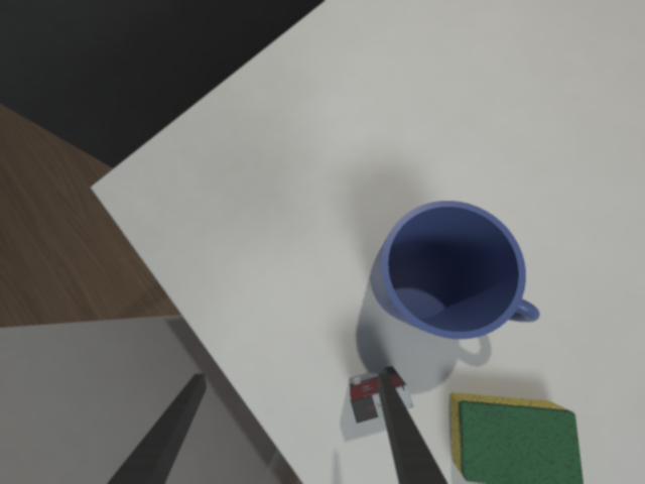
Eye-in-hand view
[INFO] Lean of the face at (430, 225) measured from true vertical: 1 deg
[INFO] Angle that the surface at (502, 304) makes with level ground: 90 deg
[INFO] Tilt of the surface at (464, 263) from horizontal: 88 deg
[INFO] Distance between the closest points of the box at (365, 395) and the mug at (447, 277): 4.3 cm
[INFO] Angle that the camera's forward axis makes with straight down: 13 deg
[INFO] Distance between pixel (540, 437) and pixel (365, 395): 15.8 cm
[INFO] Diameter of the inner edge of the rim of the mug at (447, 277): 8.5 cm
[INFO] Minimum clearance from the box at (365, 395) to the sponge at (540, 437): 5.0 cm
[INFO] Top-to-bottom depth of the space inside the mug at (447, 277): 10.5 cm
